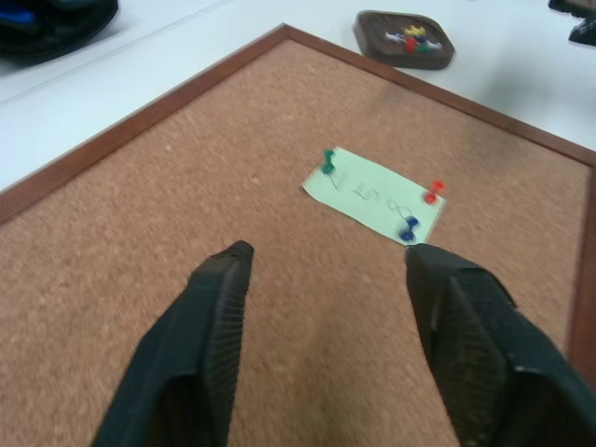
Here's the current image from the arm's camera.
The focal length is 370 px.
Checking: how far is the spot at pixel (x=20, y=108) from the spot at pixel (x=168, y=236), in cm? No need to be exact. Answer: I'd say 17 centimeters.
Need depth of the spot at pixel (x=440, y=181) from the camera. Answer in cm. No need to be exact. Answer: Somewhere near 24 centimeters.
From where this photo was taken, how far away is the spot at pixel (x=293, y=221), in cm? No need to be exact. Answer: 20 centimeters.
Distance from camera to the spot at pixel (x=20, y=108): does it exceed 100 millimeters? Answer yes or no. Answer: Yes.
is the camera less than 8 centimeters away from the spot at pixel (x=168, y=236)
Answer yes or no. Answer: No.
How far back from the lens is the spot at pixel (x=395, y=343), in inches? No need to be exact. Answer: 7 inches or so.
